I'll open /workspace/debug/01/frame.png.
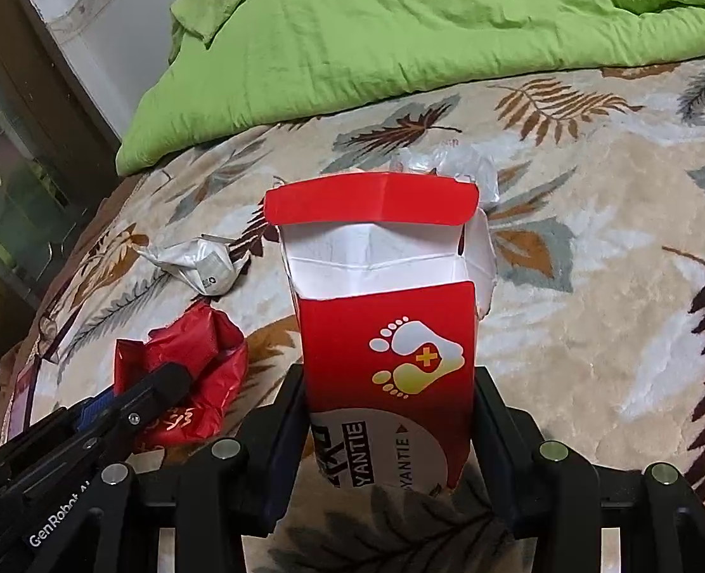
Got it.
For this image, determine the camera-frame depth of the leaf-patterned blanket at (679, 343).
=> It's 14.1 centimetres away.
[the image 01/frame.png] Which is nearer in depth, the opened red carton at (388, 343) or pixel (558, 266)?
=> The closer one is the opened red carton at (388, 343).
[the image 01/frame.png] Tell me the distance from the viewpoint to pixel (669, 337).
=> 14.6 centimetres or so.
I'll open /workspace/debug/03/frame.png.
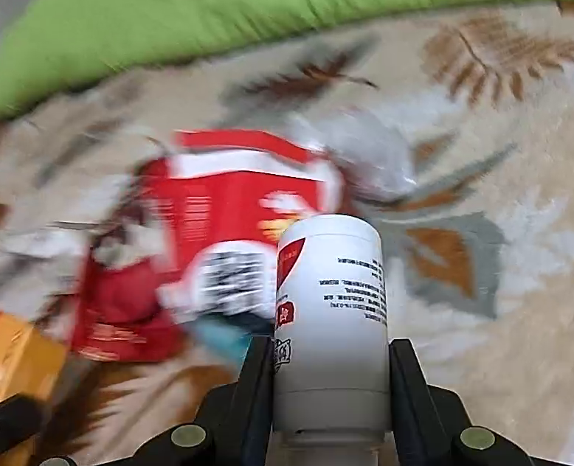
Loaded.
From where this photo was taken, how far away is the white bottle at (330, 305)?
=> Looks like 10.9 centimetres.
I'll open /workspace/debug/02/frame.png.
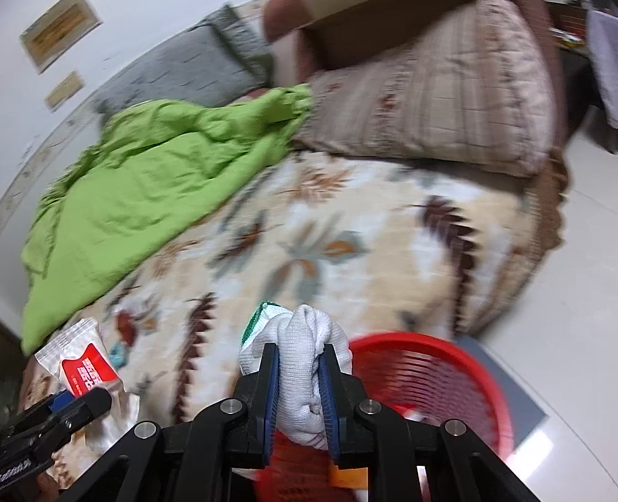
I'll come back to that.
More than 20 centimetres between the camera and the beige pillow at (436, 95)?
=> Yes
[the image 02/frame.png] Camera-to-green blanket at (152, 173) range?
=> Close to 72.9 centimetres.
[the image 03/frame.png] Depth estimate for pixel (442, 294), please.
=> Pixel (442, 294) sits about 20.2 centimetres away.
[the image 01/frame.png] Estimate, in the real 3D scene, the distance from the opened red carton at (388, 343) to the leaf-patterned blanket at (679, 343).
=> About 16.0 centimetres, straight-line.
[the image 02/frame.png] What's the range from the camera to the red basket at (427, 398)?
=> Maybe 23.7 centimetres.
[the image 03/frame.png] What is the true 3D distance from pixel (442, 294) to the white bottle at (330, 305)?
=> My estimate is 11.2 centimetres.
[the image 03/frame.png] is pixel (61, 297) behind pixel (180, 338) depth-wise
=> Yes
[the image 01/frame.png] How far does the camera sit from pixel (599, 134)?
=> Pixel (599, 134) sits about 24.5 centimetres away.
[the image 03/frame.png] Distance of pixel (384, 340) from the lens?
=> Approximately 11.1 centimetres.
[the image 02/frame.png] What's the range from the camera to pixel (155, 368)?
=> 33.4 centimetres from the camera.
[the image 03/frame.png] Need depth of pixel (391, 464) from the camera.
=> Roughly 15.6 centimetres from the viewpoint.
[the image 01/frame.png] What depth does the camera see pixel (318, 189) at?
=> I'd estimate 9.2 centimetres.
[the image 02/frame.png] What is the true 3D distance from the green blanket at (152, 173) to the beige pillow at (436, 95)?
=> About 75.7 centimetres apart.
